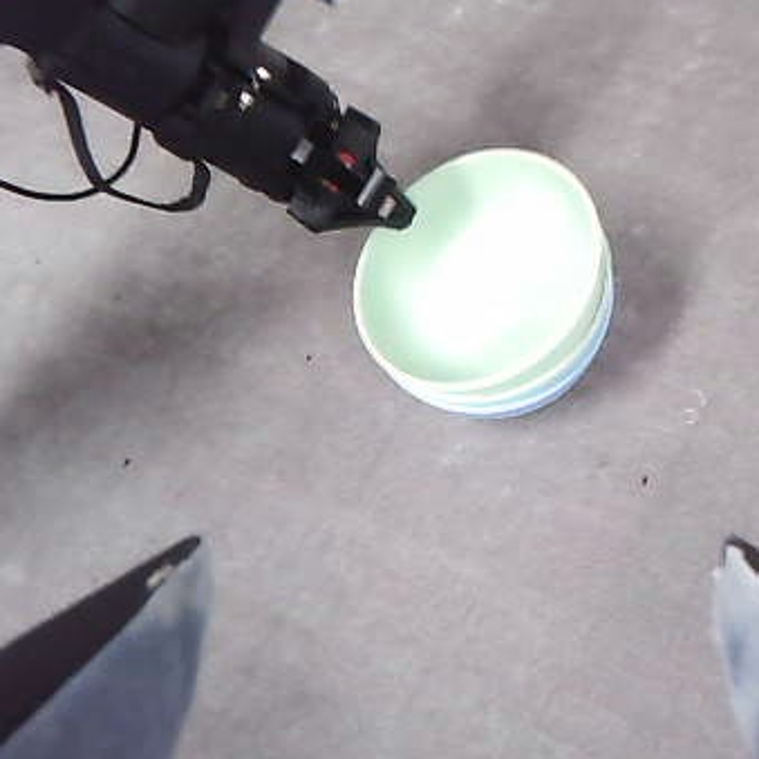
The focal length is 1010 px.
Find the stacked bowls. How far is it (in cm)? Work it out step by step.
Location: (489, 289)
Opposite edges: (395, 382), (587, 190)
Size in pixels = sqrt((587 - 395)^2 + (382 - 190)^2) = 272 px
Physical size ≈ 13.9 cm
Depth = focal length * physical size / size in pixels = 1010 * 13.9 / 272 = 51.6 cm
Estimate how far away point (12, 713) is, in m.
0.08
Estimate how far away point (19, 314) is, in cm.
65.6
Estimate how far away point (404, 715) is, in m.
0.49
